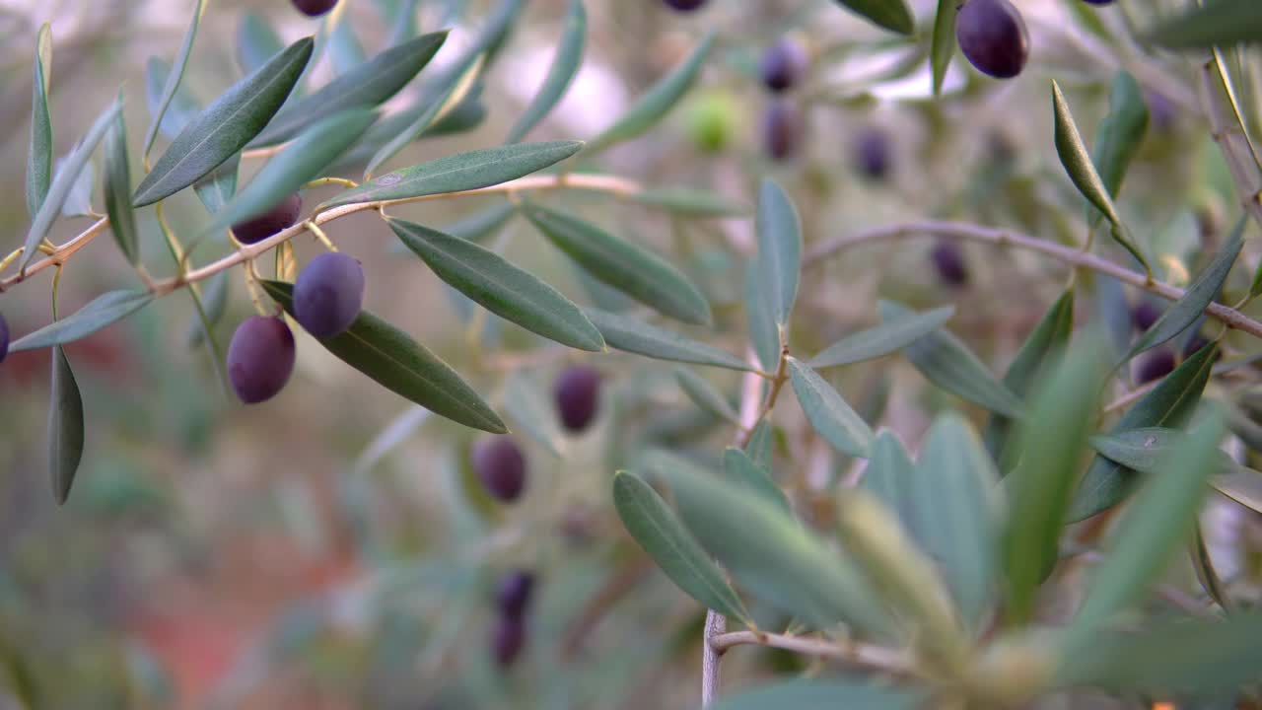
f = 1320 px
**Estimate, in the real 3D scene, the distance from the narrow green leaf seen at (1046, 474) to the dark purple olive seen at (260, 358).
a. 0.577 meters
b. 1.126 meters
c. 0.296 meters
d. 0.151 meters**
d. 0.151 meters

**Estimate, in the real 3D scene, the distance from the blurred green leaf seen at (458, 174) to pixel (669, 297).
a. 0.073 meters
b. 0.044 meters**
a. 0.073 meters

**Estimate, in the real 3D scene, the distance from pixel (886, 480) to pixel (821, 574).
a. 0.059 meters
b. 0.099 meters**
a. 0.059 meters

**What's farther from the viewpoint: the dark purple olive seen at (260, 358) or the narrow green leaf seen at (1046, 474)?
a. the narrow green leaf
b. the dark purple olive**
b. the dark purple olive

